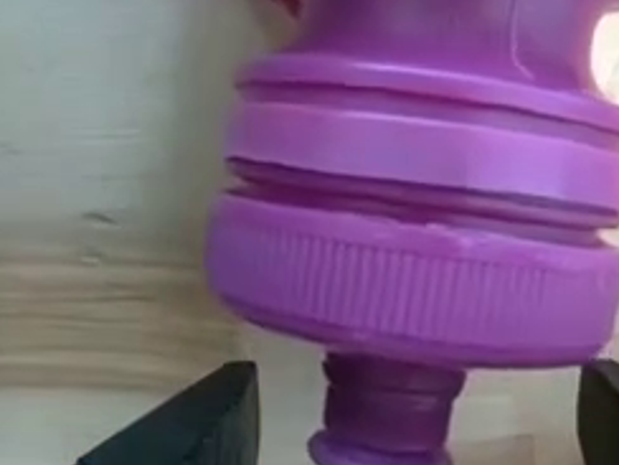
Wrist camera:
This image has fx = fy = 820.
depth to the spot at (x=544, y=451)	13.8 cm
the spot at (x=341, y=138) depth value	7.0 cm
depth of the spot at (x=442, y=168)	6.8 cm
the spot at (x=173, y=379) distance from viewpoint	12.8 cm
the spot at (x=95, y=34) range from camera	12.3 cm
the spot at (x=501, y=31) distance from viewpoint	7.1 cm
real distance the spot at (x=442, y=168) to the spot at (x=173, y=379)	7.4 cm
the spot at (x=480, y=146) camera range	6.8 cm
